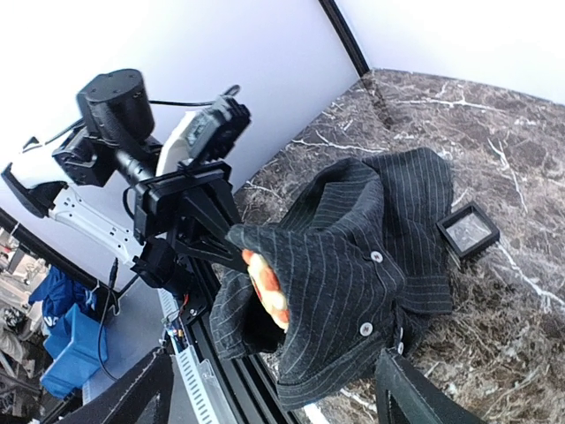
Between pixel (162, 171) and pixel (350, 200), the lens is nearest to pixel (162, 171).
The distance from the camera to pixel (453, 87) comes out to 56.0 centimetres.
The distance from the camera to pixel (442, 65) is 58.5 centimetres.
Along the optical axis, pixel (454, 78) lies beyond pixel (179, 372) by 8.6 centimetres.
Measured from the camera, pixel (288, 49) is 72.9 centimetres away.
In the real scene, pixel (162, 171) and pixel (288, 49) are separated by 63.9 centimetres, point to point.
